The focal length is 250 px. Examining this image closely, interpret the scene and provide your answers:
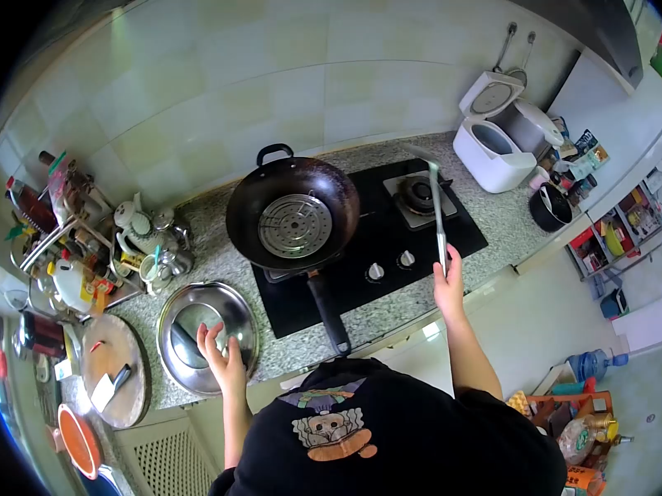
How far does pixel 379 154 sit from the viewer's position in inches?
33.65

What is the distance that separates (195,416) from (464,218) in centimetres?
164.9

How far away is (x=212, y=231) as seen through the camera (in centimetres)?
71.9

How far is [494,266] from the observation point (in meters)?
0.69

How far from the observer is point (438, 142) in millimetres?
919

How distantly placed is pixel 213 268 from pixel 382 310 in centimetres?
48.1

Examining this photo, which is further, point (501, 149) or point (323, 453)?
point (501, 149)

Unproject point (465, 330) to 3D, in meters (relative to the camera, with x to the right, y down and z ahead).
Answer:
(0.237, 0.148, 0.391)

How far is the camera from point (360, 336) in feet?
1.98

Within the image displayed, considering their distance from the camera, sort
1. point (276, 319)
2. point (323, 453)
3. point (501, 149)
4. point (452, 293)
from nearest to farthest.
point (323, 453) → point (452, 293) → point (276, 319) → point (501, 149)

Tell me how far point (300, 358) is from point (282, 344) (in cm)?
5.6

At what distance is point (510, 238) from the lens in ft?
2.40

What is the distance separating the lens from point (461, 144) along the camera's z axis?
2.588 feet

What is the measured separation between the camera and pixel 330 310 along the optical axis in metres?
0.44

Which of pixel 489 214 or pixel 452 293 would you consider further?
pixel 489 214

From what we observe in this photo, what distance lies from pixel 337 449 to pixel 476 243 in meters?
0.75

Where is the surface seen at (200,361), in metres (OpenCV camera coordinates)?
(-0.323, 0.268, 0.512)

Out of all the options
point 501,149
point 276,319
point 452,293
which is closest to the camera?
point 452,293

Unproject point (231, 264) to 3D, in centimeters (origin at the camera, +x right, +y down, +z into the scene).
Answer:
(-28.1, 4.6, 67.8)

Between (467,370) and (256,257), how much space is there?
1.536ft

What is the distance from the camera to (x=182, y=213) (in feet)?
2.41

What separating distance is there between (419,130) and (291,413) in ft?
3.22

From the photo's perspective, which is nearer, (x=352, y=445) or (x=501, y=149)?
(x=352, y=445)
